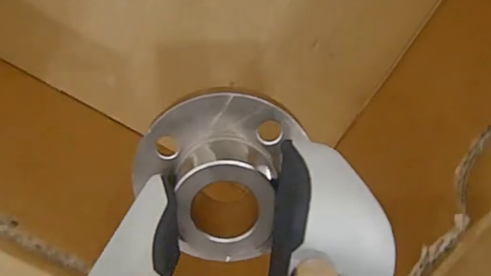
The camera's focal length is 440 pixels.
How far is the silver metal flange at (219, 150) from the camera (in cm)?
13.3
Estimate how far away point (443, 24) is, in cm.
25.0
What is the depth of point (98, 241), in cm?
18.5
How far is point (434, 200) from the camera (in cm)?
17.8
